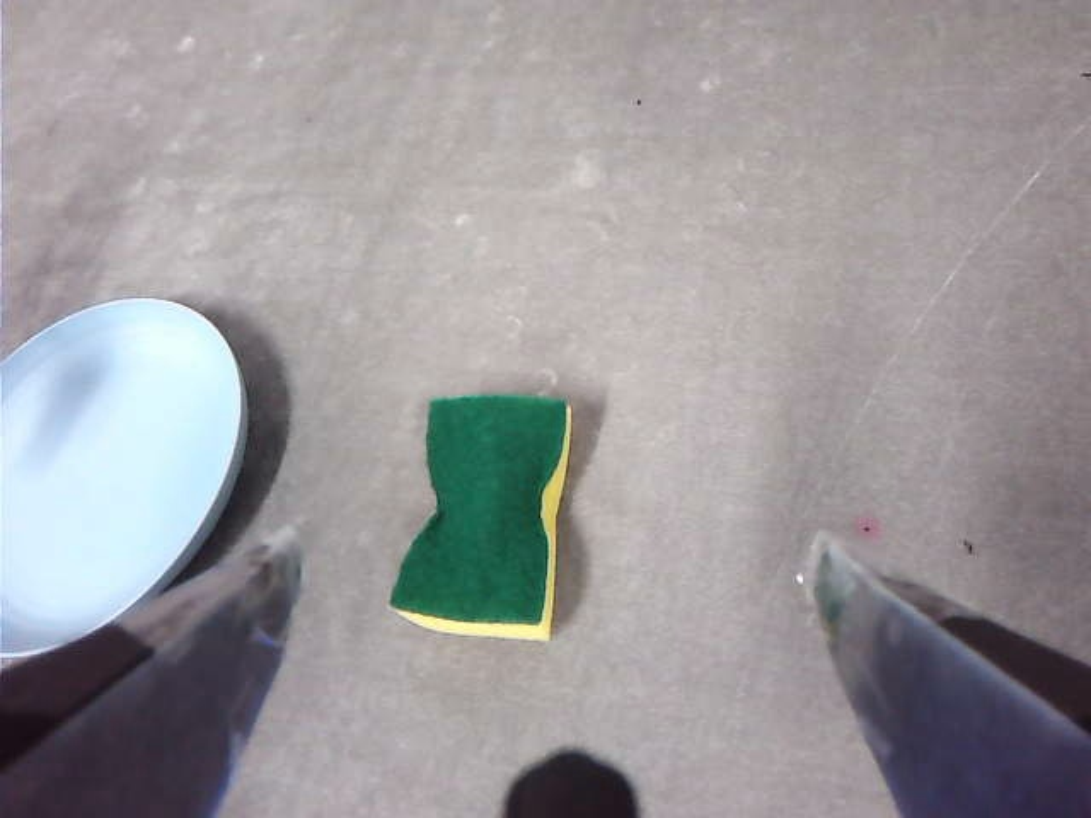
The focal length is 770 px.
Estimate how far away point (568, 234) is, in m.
0.419
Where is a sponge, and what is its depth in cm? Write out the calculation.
Location: (479, 570)
Opposite edges: (468, 635), (492, 396)
Apparent size = √((492 - 468)² + (635 - 396)²) = 240 px
True size ≈ 10.2 cm
Distance = focal length · true size / apparent size = 770 · 10.2 / 240 = 32.7 cm
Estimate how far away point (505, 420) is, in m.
0.338
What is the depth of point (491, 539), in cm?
31.8
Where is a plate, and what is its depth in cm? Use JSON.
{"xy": [123, 416], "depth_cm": 43.1}
